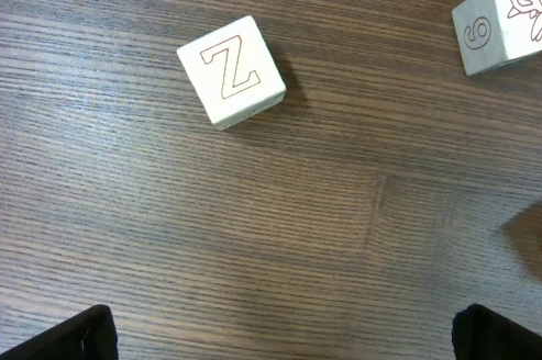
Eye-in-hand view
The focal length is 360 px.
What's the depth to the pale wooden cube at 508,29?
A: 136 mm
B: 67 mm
A
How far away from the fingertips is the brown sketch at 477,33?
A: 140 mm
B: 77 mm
A
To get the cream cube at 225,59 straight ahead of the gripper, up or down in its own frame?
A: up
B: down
A
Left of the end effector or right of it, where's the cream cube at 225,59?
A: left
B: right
A
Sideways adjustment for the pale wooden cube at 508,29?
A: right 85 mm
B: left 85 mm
A
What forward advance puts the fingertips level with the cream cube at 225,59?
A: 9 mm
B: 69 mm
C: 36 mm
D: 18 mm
B
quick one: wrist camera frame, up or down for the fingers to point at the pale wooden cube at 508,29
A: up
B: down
A
